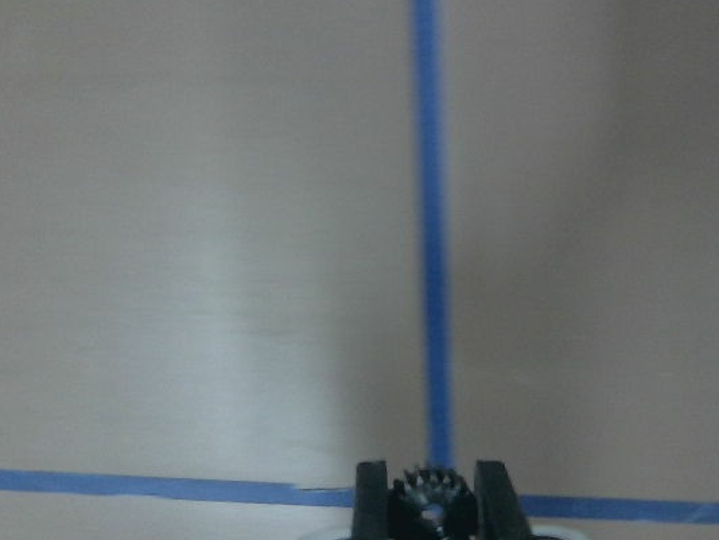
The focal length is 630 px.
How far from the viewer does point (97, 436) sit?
277 millimetres

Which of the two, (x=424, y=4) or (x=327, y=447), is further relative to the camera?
(x=327, y=447)

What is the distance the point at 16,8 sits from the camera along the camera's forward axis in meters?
0.243

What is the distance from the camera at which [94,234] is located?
0.259 meters

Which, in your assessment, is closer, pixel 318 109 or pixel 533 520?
pixel 318 109

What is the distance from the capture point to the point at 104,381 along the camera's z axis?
271 millimetres

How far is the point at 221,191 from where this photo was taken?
0.825ft

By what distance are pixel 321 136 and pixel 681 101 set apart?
0.448ft

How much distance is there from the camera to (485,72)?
23.4 centimetres

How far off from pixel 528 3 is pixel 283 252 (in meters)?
0.132

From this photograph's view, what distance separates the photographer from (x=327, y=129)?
0.798 ft

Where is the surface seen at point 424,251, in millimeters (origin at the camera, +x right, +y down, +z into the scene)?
(26, -7, 250)

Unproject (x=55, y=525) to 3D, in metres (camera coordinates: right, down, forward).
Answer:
(-0.136, 0.115, 0.287)

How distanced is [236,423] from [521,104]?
6.88 inches

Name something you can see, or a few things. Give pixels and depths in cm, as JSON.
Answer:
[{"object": "blue tape", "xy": [422, 151], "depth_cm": 24.2}]

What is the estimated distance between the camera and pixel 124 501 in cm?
28.2

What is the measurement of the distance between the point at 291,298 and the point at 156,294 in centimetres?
5.5
